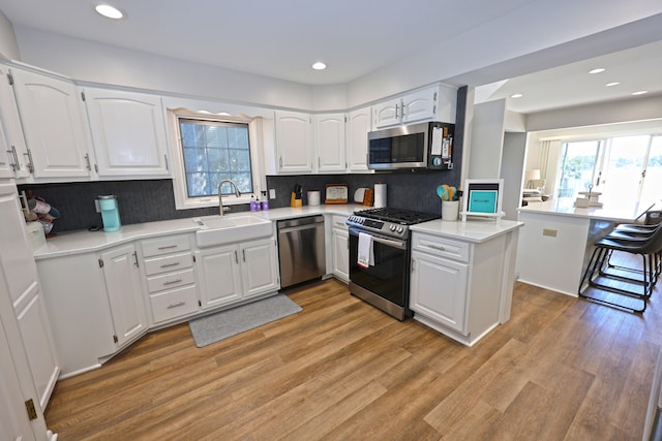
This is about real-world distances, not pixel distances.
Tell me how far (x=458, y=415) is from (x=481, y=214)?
1629 mm

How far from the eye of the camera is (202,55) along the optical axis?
250cm

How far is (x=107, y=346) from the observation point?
2.02 m

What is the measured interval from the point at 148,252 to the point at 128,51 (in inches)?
70.3

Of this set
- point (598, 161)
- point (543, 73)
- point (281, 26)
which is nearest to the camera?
point (281, 26)

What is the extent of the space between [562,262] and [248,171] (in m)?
3.90

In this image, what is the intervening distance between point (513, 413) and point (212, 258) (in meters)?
2.59

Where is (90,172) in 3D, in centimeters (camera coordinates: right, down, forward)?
(-202, -40, 222)

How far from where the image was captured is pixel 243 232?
8.87 ft

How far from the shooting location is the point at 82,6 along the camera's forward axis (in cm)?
173

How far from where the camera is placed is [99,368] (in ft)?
6.57

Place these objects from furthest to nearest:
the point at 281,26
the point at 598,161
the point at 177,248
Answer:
the point at 598,161
the point at 177,248
the point at 281,26

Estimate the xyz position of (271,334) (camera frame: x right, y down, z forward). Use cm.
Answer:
(-54, 103, 240)

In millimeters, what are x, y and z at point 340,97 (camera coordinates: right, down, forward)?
(127, -1595, 3438)

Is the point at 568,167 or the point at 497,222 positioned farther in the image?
the point at 568,167

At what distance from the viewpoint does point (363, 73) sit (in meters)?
3.10

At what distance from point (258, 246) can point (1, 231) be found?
5.82ft

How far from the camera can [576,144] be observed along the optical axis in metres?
6.82

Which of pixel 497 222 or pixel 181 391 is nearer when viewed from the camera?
pixel 181 391

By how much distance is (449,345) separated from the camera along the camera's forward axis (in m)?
2.21

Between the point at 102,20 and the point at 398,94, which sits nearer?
the point at 102,20

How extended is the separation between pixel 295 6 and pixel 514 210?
15.7ft

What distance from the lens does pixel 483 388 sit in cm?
177
